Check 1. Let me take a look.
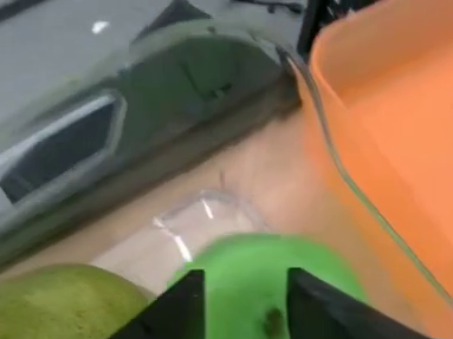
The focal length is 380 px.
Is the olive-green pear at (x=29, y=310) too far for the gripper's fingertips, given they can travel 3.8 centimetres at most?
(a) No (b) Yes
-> b
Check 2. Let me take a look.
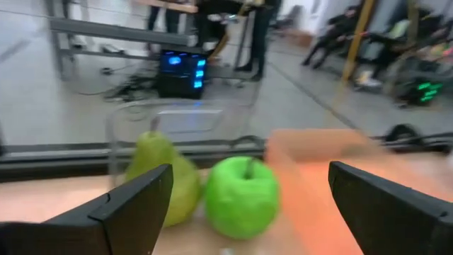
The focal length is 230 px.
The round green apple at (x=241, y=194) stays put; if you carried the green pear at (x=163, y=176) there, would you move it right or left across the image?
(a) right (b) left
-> a
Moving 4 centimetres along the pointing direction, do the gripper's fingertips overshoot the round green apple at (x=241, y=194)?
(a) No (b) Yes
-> a
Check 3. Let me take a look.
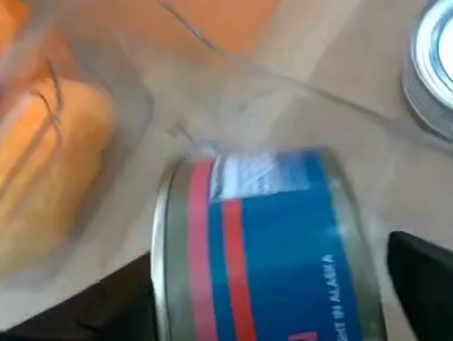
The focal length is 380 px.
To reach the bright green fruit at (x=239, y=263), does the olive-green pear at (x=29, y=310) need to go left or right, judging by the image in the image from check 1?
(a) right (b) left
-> a
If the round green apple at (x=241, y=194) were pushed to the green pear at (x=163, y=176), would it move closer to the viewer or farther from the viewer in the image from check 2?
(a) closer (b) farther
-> a
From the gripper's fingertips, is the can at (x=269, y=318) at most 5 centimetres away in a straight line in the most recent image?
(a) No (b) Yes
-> b
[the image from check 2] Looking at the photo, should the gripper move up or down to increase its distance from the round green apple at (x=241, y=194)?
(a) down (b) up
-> b
